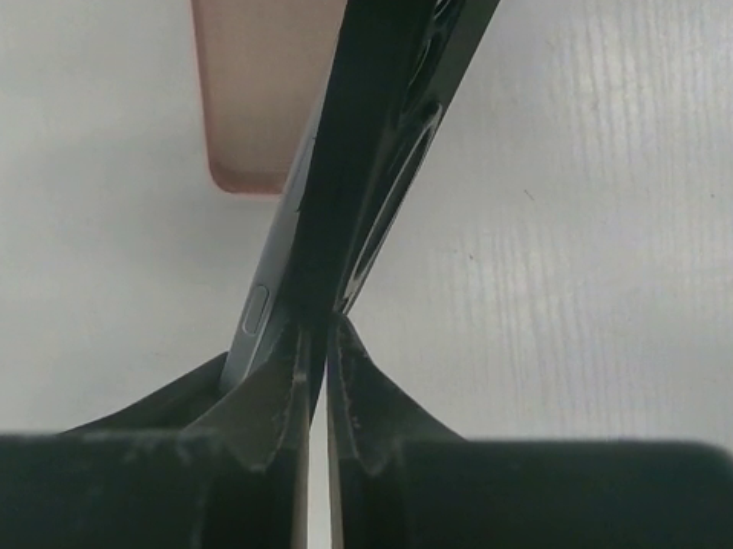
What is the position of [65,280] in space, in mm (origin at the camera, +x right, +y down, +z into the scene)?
(-161, 3, 307)

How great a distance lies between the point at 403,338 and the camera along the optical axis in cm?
27.1

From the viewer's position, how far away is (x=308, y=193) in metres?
0.123

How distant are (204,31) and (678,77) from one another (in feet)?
0.592

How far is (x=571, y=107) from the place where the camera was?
0.724 feet

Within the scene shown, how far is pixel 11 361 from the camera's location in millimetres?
339

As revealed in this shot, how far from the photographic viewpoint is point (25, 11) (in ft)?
0.842

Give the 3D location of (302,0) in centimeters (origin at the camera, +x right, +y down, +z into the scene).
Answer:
(-2.5, -10.7, 22.8)

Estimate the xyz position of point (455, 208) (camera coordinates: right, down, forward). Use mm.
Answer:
(36, -27, 244)

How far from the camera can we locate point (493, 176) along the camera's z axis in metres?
0.236

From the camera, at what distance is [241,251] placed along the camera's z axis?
0.275 m

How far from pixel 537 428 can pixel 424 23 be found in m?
0.209

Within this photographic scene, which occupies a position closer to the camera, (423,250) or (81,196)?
(423,250)

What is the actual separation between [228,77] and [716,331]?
0.219m

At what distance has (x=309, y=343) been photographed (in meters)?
0.124

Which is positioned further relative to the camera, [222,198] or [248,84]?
[222,198]

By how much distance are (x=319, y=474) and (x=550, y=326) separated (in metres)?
0.141

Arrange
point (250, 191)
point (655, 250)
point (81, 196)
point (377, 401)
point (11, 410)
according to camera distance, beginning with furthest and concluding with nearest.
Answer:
point (11, 410) > point (81, 196) > point (250, 191) > point (655, 250) > point (377, 401)

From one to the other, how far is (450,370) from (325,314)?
151 mm

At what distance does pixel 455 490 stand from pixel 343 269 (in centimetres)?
9.8

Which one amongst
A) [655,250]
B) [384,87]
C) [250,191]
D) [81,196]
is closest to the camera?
[384,87]

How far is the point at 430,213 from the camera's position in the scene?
9.73 inches

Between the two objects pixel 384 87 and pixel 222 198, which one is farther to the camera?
pixel 222 198
